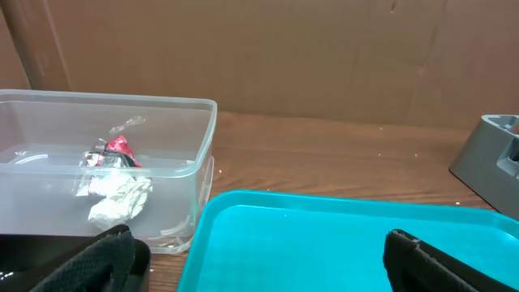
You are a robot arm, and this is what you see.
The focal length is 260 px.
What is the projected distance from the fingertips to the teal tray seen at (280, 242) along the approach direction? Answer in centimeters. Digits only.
15.1

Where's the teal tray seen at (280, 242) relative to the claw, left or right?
right

